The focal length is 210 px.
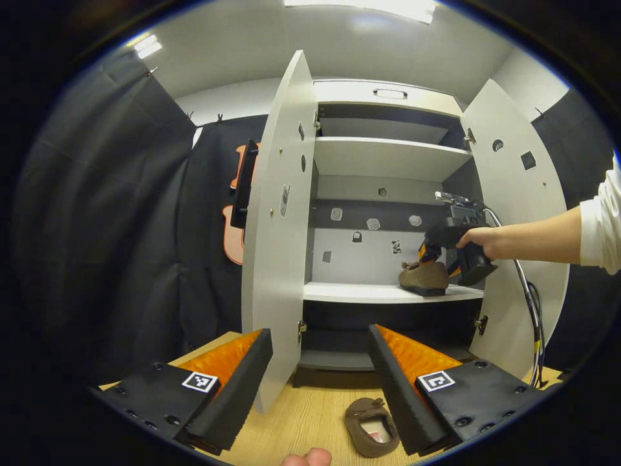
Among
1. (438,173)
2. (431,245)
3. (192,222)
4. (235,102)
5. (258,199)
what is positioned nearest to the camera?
(258,199)

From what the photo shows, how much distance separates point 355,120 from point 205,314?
1.158 m

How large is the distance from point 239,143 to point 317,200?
727mm

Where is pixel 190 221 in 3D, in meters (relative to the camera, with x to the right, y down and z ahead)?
(-0.595, -0.069, 0.904)

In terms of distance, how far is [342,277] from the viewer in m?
0.687

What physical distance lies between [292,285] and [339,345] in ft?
1.077

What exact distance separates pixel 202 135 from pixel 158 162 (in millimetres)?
463

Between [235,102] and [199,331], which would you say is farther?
[235,102]

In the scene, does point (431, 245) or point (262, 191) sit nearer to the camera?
point (262, 191)

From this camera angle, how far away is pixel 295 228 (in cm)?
36.0

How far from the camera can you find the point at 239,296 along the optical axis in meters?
0.904

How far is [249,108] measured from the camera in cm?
119.0

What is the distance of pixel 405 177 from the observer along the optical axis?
0.672 metres

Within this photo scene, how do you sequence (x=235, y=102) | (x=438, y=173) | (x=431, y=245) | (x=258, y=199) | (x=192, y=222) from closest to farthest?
(x=258, y=199) < (x=431, y=245) < (x=438, y=173) < (x=192, y=222) < (x=235, y=102)

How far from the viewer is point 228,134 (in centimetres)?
108.7

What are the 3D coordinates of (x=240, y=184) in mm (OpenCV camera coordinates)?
(-92, -73, 257)

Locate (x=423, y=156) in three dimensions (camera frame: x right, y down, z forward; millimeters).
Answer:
(339, -267, 522)

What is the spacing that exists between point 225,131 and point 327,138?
95.0 centimetres

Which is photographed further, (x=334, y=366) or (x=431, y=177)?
(x=431, y=177)

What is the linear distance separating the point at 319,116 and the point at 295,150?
399 millimetres

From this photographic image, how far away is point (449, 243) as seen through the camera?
321mm

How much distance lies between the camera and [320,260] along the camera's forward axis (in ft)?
2.296

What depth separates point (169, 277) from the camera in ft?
2.533
